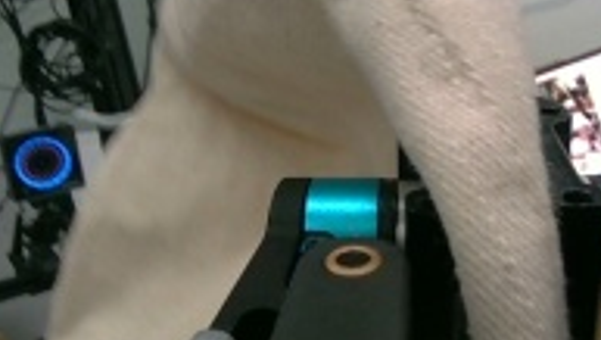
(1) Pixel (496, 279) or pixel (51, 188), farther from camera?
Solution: Pixel (51, 188).
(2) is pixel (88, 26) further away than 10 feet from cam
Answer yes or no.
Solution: No.
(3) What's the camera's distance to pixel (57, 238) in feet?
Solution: 4.7 feet.
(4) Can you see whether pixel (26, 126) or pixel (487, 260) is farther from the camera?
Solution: Pixel (26, 126).
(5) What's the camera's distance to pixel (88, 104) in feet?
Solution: 5.2 feet.
